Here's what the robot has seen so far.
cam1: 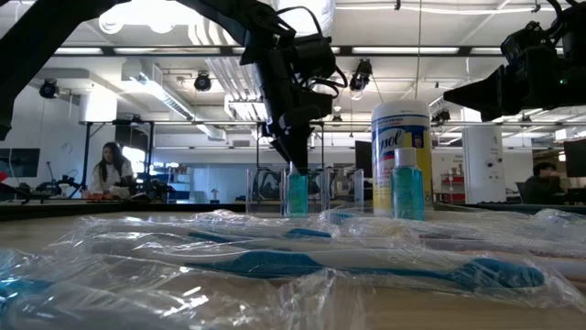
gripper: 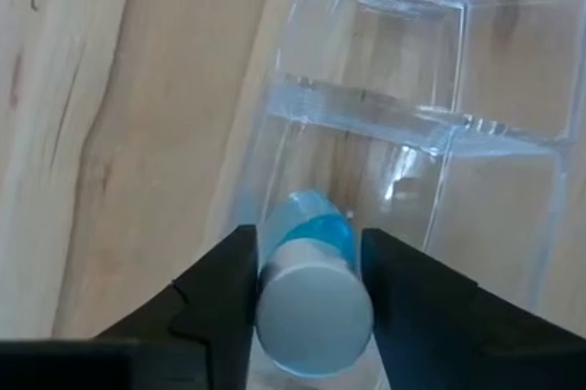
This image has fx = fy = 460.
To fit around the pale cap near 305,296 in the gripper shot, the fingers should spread 0.023m.
